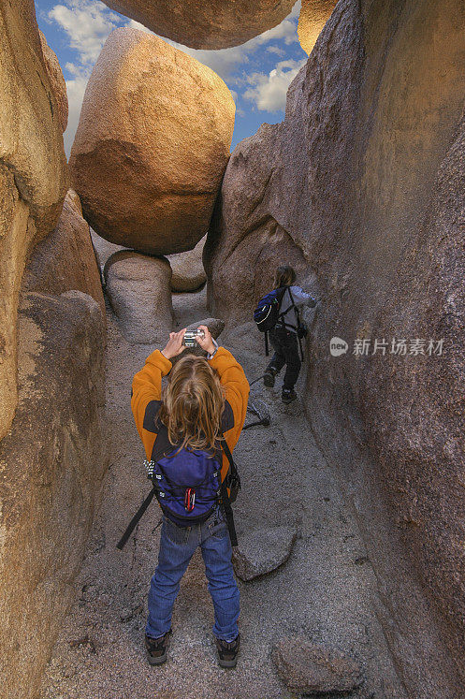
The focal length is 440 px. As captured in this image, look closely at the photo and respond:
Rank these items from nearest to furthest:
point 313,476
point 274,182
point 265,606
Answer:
point 265,606
point 313,476
point 274,182

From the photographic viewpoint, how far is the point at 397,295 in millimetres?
2066

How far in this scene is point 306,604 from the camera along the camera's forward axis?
204cm

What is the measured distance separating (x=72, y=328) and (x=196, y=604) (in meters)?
1.59

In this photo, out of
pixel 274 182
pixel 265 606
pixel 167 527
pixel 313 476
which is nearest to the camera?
pixel 167 527

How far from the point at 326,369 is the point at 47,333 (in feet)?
5.84

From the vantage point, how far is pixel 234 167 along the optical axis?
5137 mm

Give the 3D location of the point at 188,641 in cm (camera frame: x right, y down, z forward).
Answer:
(-19, 127, 191)

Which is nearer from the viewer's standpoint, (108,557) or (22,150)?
(22,150)

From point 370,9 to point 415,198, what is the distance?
1.45m

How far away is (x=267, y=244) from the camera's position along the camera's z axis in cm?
458

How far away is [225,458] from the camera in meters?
1.75

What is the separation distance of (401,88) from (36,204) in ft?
6.29

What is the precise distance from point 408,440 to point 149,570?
1433 mm

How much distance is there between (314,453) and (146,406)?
5.45 feet

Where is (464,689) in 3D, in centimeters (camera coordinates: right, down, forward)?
(72, 106, 138)

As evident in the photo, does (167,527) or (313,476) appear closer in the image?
(167,527)

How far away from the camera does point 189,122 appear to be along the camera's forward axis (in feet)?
16.1

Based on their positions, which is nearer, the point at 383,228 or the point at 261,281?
the point at 383,228

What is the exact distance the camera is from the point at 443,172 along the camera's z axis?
1.79 m

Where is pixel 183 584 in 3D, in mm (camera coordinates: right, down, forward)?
(-239, 1153, 2155)

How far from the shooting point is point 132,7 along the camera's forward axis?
7.92 feet

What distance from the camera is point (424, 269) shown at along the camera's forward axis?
1.84 m
